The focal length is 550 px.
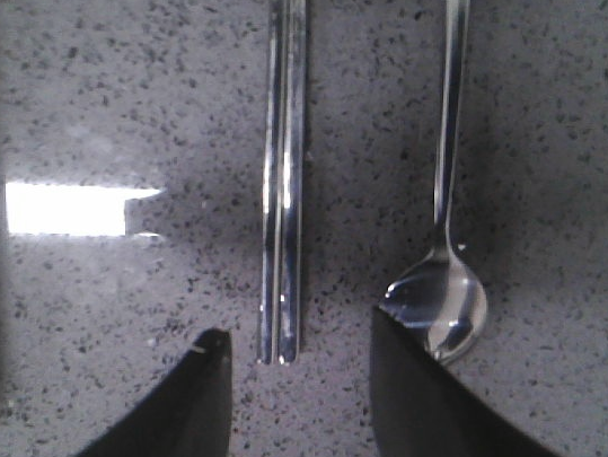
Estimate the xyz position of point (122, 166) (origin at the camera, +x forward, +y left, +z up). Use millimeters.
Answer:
(169, 56, 19)

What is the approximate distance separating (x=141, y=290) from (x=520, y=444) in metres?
0.133

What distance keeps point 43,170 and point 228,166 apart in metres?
0.056

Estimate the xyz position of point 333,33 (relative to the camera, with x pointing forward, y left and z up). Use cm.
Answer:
(16.6, -0.9, 5.8)

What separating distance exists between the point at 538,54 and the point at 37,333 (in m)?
0.181

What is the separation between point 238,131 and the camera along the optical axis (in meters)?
0.170

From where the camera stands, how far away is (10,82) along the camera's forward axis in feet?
0.529

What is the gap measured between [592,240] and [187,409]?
0.514 ft

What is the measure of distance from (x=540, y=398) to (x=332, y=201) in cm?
10.4

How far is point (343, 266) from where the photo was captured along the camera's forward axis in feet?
0.601

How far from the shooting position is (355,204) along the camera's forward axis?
0.178 m

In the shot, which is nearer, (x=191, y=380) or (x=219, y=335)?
(x=191, y=380)

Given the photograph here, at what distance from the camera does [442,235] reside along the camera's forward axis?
18.1 cm

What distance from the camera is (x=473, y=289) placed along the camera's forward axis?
0.603 ft

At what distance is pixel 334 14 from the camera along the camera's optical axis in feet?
0.541

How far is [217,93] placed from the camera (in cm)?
16.7

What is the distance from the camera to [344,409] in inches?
7.70

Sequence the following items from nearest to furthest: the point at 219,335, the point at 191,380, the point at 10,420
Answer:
the point at 191,380
the point at 219,335
the point at 10,420

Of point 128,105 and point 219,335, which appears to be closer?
point 219,335

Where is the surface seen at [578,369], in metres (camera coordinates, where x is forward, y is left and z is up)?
(0.199, -0.096, -0.049)

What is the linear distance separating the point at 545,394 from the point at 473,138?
0.313 ft

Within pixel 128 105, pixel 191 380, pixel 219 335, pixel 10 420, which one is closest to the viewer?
pixel 191 380
